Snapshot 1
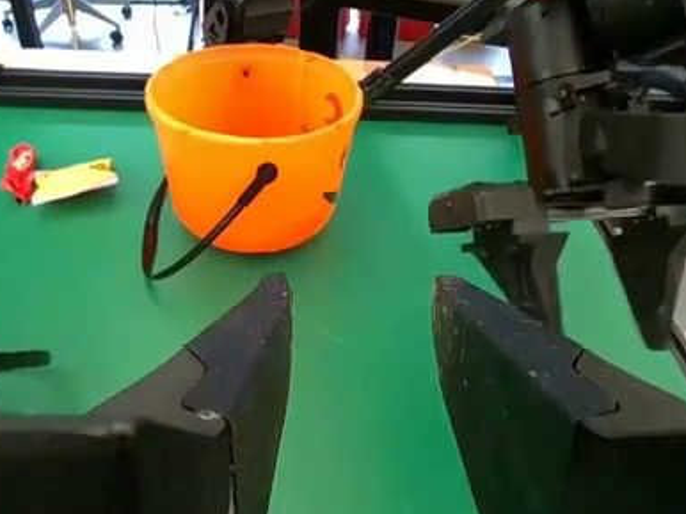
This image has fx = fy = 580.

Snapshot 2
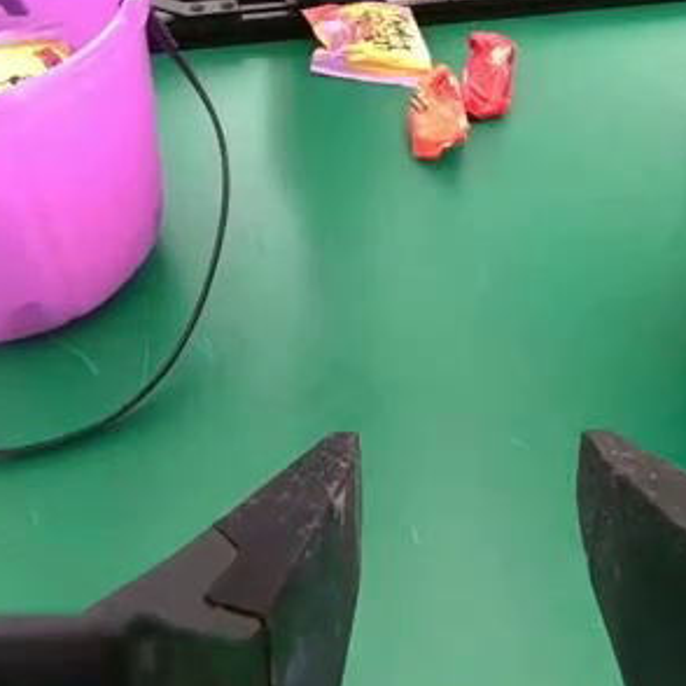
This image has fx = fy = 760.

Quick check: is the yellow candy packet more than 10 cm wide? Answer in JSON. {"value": false}
